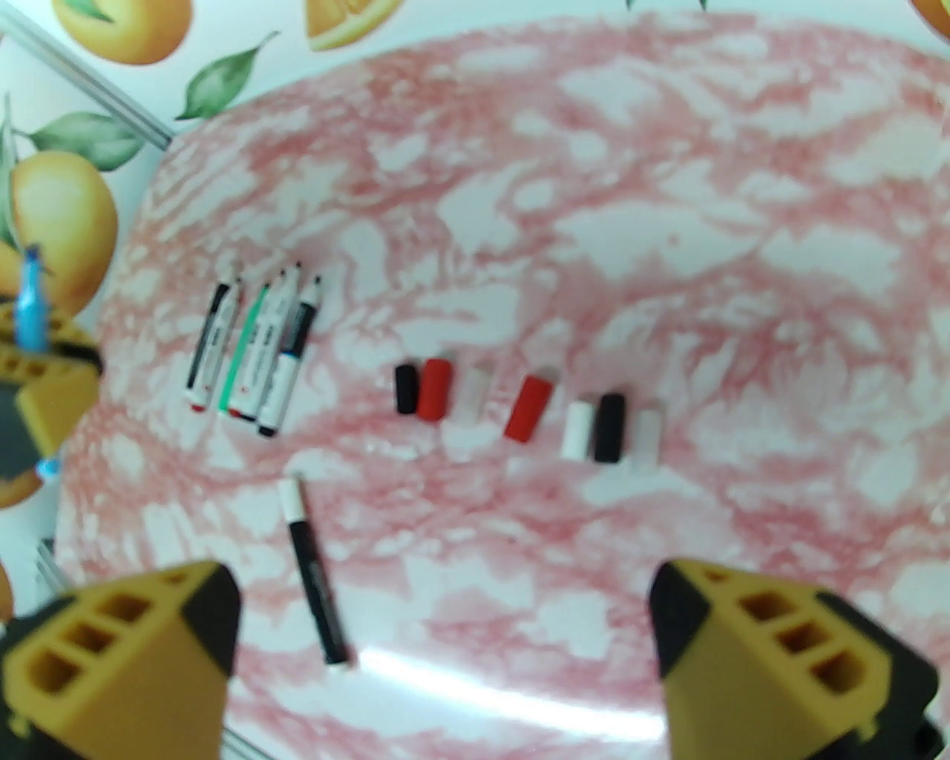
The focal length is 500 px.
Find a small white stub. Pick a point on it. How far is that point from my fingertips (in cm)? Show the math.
Where the fingertips would meet: pixel (457, 604), depth ~ 9.0 cm
Small white stub: pixel (579, 423), depth ~ 25.9 cm
Forward = object depth - fingertip depth = 25.9 - 9.0 = 16.9 cm
Right of the fingertips ~ 6.9 cm
Down from the fingertips ~ -1.4 cm
Total distance = sqrt(forward**2 + right**2 + down**2) = sqrt(16.9**2 + 6.9**2 + (-1.4)**2) = 18.3 cm
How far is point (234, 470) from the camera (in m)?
0.373
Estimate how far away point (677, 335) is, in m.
0.263
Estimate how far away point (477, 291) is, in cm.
32.7
